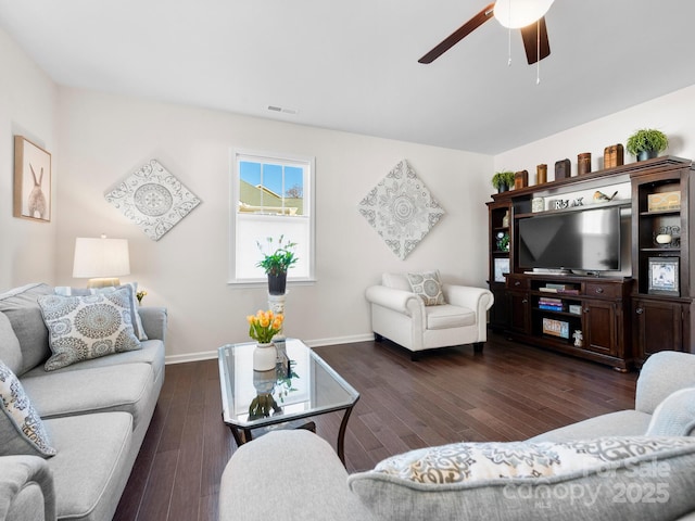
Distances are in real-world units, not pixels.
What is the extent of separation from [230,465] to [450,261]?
4.18 m

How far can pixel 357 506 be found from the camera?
1.88 feet

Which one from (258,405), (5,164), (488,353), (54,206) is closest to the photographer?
(258,405)

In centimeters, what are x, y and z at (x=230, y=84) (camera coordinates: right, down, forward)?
(-104, -157, 282)

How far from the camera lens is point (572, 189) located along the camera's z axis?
373cm

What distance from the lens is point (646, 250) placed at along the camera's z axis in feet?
9.54

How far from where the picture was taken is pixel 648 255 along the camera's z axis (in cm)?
300

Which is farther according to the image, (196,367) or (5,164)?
(196,367)

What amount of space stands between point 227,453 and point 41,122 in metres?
2.99

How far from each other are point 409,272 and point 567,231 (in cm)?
179

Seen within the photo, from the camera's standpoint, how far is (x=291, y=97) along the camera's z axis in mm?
3043

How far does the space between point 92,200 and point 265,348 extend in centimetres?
243

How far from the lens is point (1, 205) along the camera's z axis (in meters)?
2.14

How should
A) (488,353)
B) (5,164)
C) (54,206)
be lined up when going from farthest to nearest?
(488,353), (54,206), (5,164)

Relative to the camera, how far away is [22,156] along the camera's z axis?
2297 millimetres

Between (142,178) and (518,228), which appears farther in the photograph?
(518,228)

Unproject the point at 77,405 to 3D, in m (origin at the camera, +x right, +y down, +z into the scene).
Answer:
(-1.14, 0.61, 1.34)

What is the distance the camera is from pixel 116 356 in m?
1.88

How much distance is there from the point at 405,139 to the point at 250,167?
2.02 meters

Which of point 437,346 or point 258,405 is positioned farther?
point 437,346

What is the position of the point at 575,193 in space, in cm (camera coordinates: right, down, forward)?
(271, -80, 378)

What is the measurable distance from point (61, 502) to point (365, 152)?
3.89 metres

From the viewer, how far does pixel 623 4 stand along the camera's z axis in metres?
1.93
